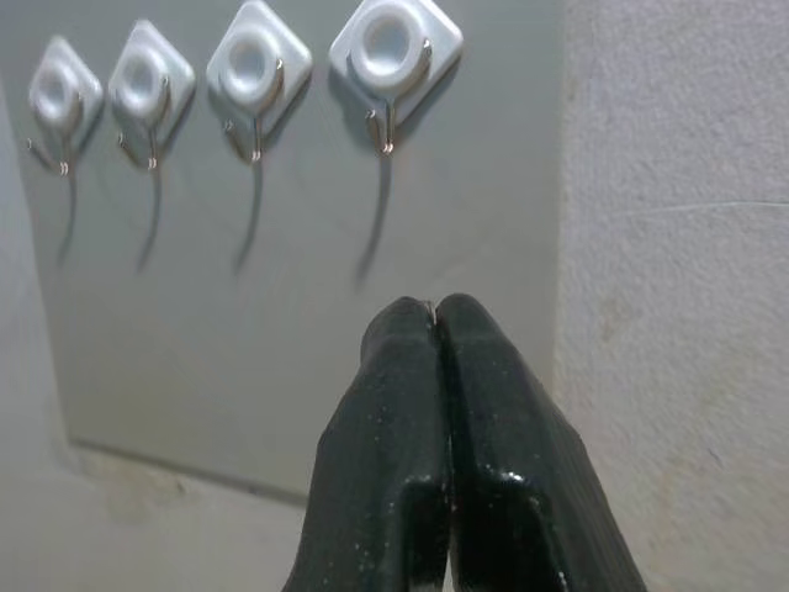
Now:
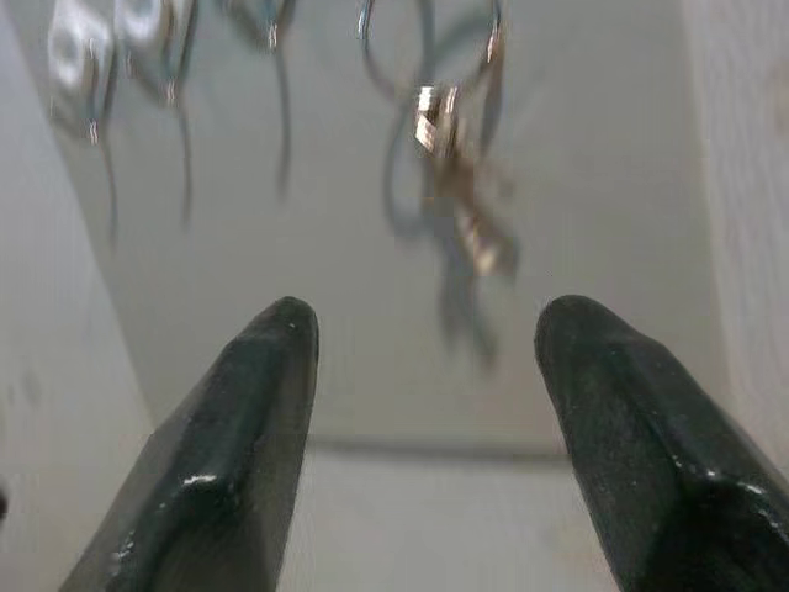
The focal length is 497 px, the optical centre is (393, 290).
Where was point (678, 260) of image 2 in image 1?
hidden
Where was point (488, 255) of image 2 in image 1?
hidden
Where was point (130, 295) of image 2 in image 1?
[70, 315]
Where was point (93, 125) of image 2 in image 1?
[65, 162]
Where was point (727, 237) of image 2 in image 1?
[565, 398]
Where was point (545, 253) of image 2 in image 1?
hidden
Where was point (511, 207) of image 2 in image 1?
hidden
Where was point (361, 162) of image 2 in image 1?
[315, 270]
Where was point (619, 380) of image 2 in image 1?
on the gripper
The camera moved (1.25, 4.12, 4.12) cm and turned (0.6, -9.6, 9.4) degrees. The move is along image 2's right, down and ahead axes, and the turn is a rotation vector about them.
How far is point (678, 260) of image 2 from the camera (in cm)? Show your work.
In image 1: hidden, so can't triangulate
Estimated depth ~ 13.0 cm
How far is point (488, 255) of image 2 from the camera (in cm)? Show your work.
In image 1: hidden, so can't triangulate
Estimated depth ~ 15.6 cm
